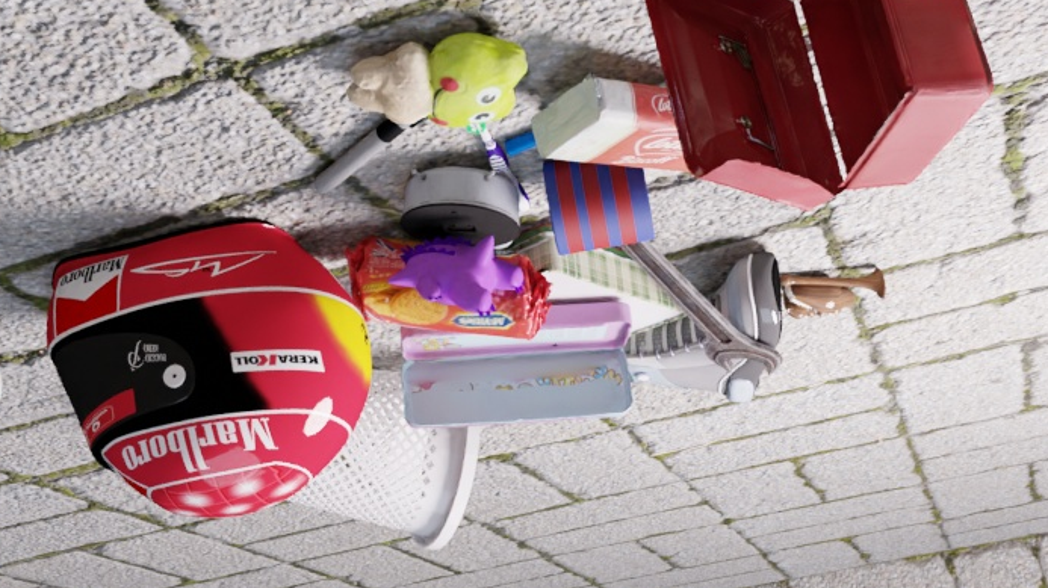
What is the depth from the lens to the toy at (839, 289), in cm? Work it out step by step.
Edge pixels: (783, 296), (885, 288)
Real size across the line of sight ≈ 10.2 cm
Size in the image = sqrt((885 - 783)^2 + (296 - 288)^2) = 102 px
Focal length ≈ 1390 px
Depth = focal length * real size / size in the image = 1390 * 10.2 / 102 = 139.0 cm
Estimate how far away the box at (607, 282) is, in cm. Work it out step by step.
Edge pixels: (514, 247), (681, 314)
Real size across the line of sight ≈ 16.6 cm
Size in the image = sqrt((681 - 514)^2 + (314 - 247)^2) = 180 px
Depth = focal length * real size / size in the image = 1390 * 16.6 / 180 = 128.2 cm
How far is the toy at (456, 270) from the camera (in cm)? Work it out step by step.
Edge pixels: (404, 253), (523, 288)
Real size across the line of sight ≈ 9.7 cm
Size in the image = sqrt((523 - 404)^2 + (288 - 253)^2) = 124 px
Depth = focal length * real size / size in the image = 1390 * 9.7 / 124 = 108.7 cm
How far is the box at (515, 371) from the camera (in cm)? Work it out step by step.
Edge pixels: (401, 374), (627, 356)
Real size across the line of sight ≈ 20.6 cm
Size in the image = sqrt((627 - 401)^2 + (374 - 356)^2) = 227 px
Depth = focal length * real size / size in the image = 1390 * 20.6 / 227 = 126.1 cm
